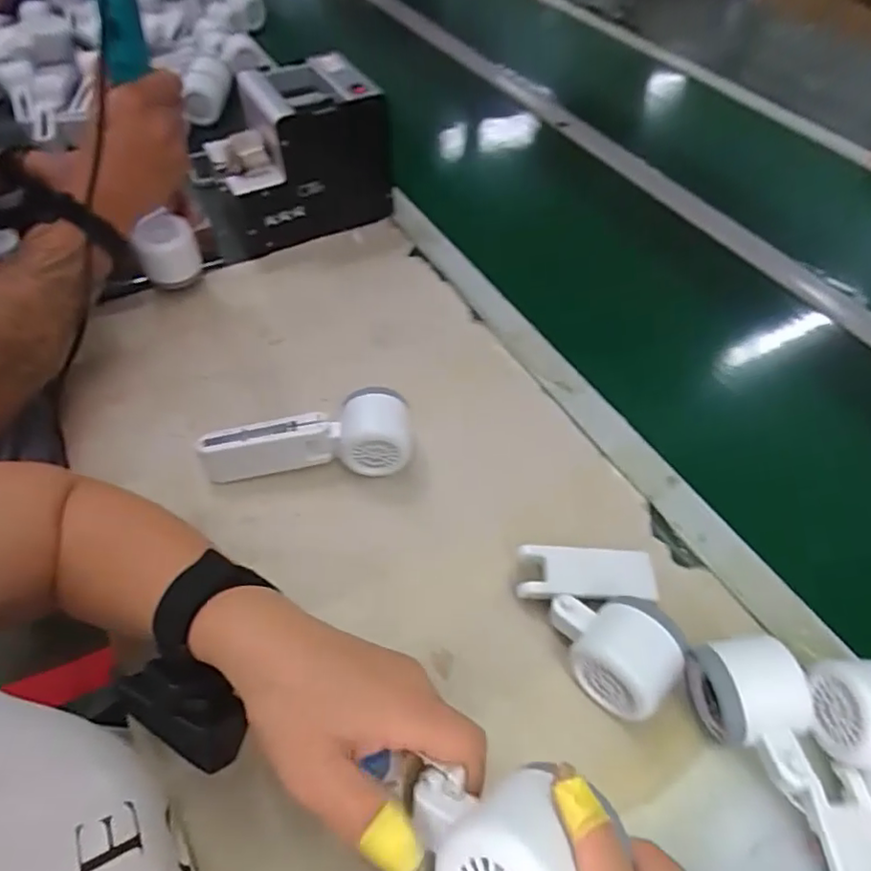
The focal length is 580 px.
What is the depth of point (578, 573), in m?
0.424
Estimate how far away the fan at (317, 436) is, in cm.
48.1
